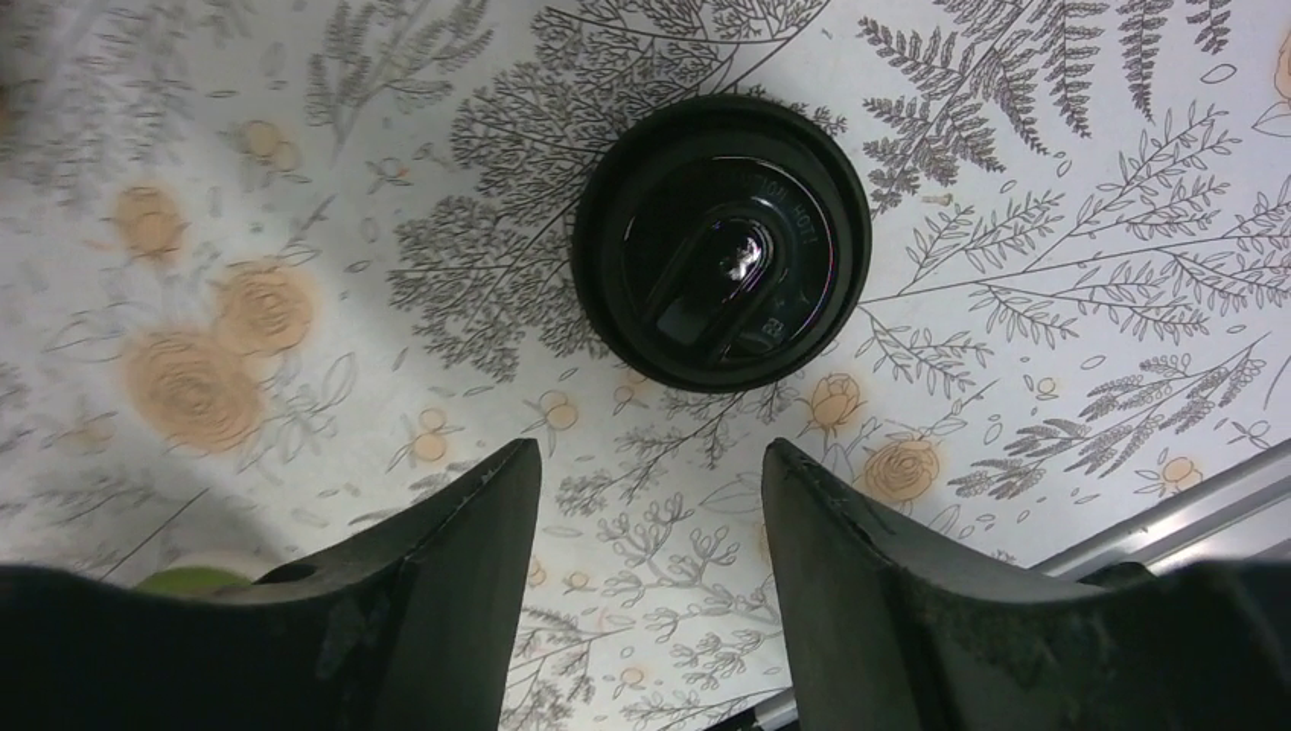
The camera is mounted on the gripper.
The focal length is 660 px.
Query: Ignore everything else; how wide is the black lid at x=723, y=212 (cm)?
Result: 8.8 centimeters
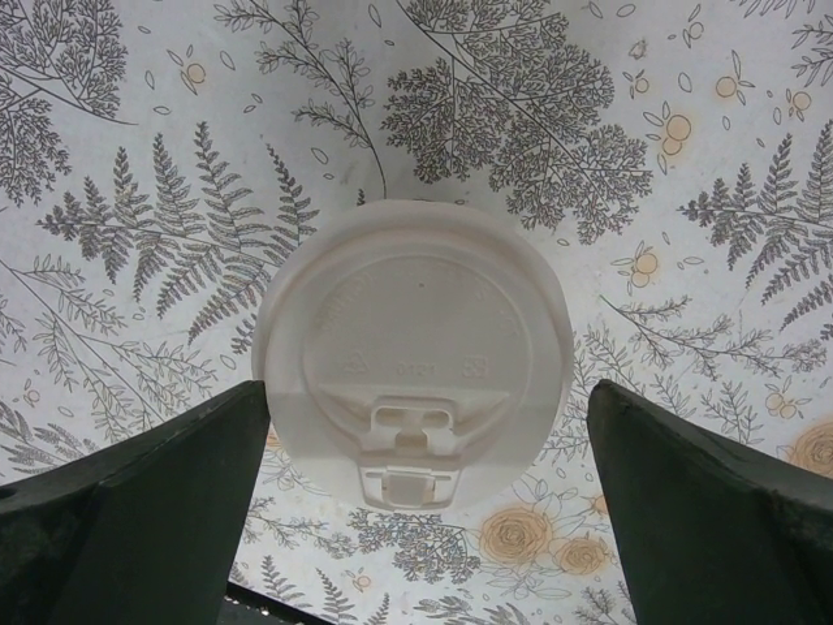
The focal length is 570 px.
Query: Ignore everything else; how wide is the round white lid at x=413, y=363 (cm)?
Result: 7.9 centimeters
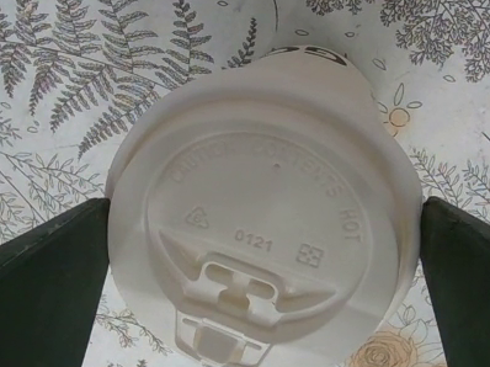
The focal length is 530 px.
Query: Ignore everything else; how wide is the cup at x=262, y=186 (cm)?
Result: 8.5 centimeters
